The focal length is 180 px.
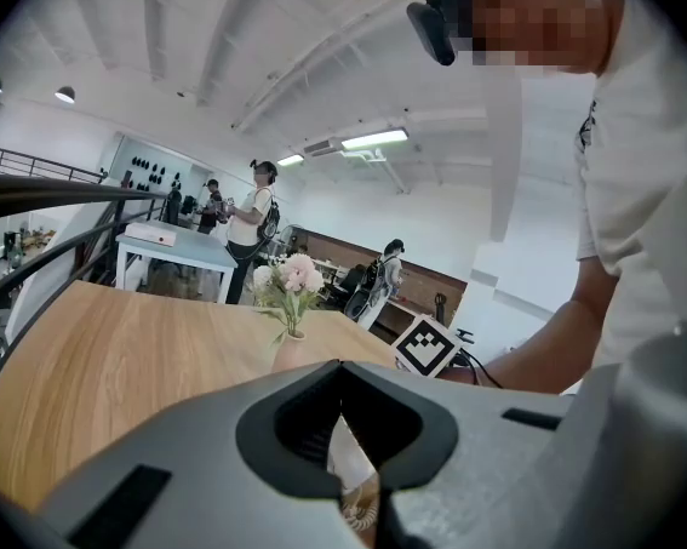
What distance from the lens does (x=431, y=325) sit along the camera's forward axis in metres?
0.213

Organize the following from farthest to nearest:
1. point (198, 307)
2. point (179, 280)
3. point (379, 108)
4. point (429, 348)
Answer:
point (379, 108)
point (179, 280)
point (198, 307)
point (429, 348)

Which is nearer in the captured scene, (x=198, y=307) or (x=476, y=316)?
(x=198, y=307)

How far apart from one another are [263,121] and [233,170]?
175.0cm

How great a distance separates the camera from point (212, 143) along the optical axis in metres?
3.735

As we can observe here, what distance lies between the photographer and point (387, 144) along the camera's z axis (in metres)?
2.772

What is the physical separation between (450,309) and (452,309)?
0.136 ft

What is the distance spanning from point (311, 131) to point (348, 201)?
1.860 metres

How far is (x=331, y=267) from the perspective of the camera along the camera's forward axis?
400.0 cm

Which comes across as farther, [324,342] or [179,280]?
[179,280]

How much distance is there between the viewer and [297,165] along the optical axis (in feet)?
17.415

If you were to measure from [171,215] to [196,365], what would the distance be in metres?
2.740

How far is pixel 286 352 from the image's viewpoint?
369 millimetres

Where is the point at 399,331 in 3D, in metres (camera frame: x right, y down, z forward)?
(1.049, 1.069, 3.284)

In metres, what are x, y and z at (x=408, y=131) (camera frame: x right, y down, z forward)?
(1.017, -2.174, 2.282)

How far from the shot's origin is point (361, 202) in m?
4.168

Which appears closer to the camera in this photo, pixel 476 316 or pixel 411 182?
pixel 476 316

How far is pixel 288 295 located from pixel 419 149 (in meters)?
2.850

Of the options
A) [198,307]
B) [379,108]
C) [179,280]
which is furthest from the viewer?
[379,108]

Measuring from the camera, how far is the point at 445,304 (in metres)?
2.883

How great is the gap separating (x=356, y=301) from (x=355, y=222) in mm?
2431

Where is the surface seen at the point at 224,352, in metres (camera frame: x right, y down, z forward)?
(-0.298, 0.198, 0.390)

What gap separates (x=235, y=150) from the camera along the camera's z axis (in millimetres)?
4173
